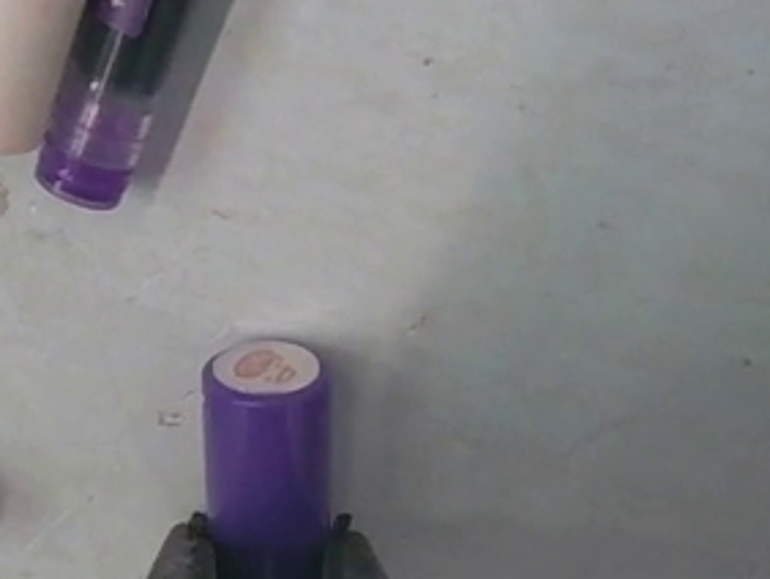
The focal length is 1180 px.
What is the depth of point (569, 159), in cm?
12.7
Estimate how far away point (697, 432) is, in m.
0.146
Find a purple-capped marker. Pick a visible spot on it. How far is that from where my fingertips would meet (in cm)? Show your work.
Where the fingertips would meet: at (273, 547), depth ≈ 14.9 cm
Purple-capped marker: at (263, 378), depth ≈ 12.9 cm
Ahead = object depth − fingertip depth = 12.9 − 14.9 = -2.0 cm
Right of the fingertips ≈ -0.1 cm
Down from the fingertips ≈ -2.1 cm
Straight-line distance = √(ahead² + right² + down²) = √((-2.0)² + (-0.1)² + (-2.1)²) = 2.9 cm
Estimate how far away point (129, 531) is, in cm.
14.9
